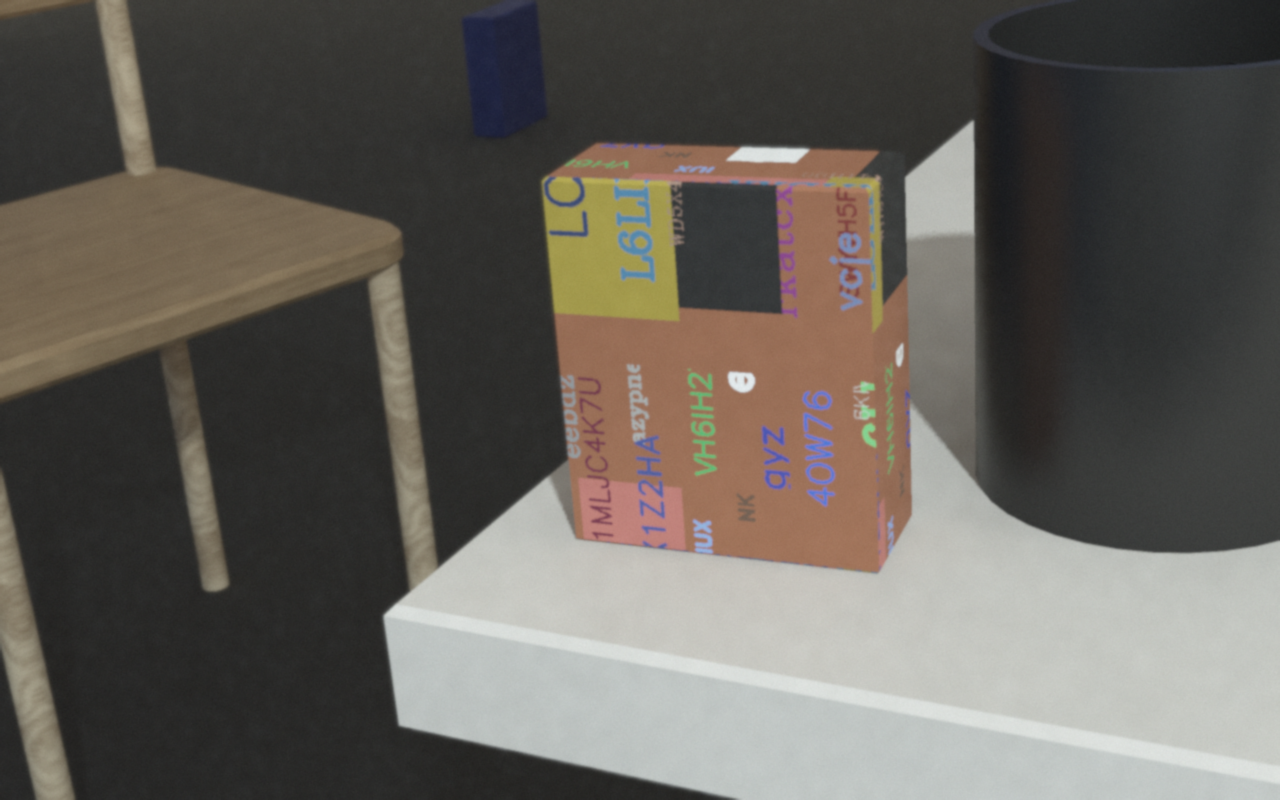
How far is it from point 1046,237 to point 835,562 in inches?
3.04

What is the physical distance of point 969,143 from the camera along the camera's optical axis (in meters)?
0.675

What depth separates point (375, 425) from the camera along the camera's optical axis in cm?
238.4

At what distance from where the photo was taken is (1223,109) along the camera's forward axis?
0.338 m

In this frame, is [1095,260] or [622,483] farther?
[622,483]

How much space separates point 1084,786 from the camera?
31.8 centimetres

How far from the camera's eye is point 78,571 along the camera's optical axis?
2054 millimetres

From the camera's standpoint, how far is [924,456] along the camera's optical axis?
42.5 centimetres

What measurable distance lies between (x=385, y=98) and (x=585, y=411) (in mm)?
3890

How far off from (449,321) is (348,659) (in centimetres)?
98.3

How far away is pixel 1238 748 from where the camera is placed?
308mm

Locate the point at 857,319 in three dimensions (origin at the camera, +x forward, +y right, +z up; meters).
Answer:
(0.354, 0.042, 0.015)

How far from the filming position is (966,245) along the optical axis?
1.857 feet

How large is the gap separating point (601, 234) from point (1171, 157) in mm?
109

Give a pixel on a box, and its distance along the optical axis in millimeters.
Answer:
[735,349], 366 millimeters

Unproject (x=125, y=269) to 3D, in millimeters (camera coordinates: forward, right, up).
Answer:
(1524, -423, 107)

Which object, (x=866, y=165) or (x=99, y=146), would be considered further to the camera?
(x=99, y=146)

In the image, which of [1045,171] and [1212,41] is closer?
[1045,171]
